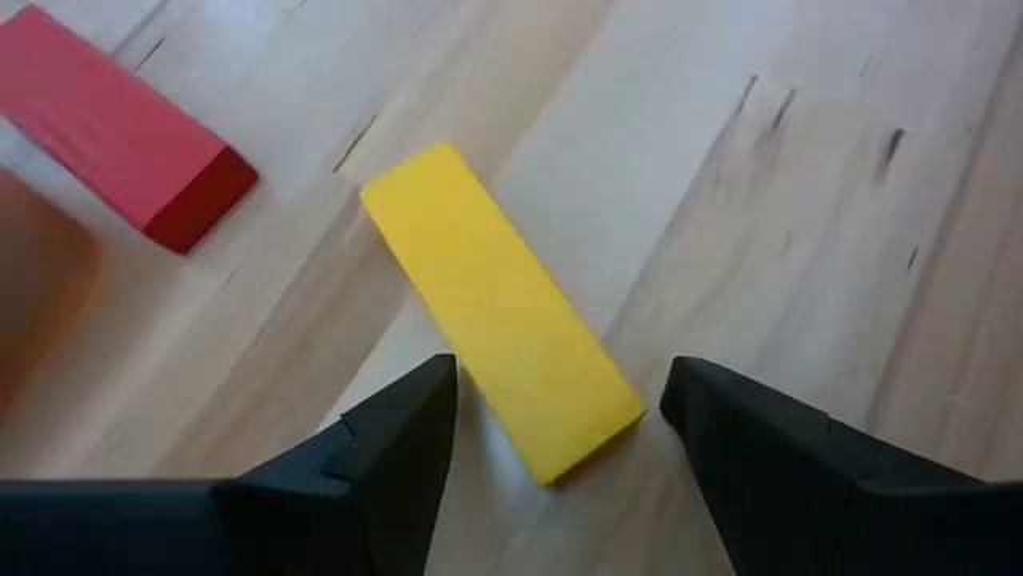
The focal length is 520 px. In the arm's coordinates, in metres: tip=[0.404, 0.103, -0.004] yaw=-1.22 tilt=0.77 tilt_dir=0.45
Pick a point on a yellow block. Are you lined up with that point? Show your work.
Yellow block: at (563, 400)
Where the gripper would land if lowered straight down: (564, 383)
Gap right in the picture: about -0.001 m
Gap up in the picture: about -0.007 m
Picture right, in the arm's axes = (cos(yaw), sin(yaw)) = (cos(-1.22), sin(-1.22)) = (0.344, -0.939)
Picture up, in the arm's axes = (-sin(yaw), cos(yaw)) = (0.939, 0.344)
Move = gap right * picture right + gap up * picture up = -0.001 * (0.344, -0.939) + (-0.007) * (0.939, 0.344) = (-0.007, -0.001) m
New position = tip + move = (0.404, 0.103) + (-0.007, -0.001) = (0.397, 0.102) m
Distance to move = sqrt((-0.007)^2 + (-0.001)^2) = 0.007 m
Lined up (within 0.02 m)? 0.007 < 0.02, so yes
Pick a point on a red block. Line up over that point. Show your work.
Red block: at (139, 152)
Where the gripper would land if lowered straight down: (564, 383)
Gap right in the picture: about -0.088 m
Gap up in the picture: about 0.044 m
Picture right, in the arm's axes = (cos(yaw), sin(yaw)) = (cos(-1.22), sin(-1.22)) = (0.344, -0.939)
Picture up, in the arm's axes = (-sin(yaw), cos(yaw)) = (0.939, 0.344)
Move = gap right * picture right + gap up * picture up = -0.088 * (0.344, -0.939) + 0.044 * (0.939, 0.344) = (0.011, 0.098) m
New position = tip + move = (0.404, 0.103) + (0.011, 0.098) = (0.415, 0.201) m
Distance to move = sqrt(0.011^2 + 0.098^2) = 0.099 m
Lined up before the move (within 0.02 m)? 0.099 >= 0.02, so no
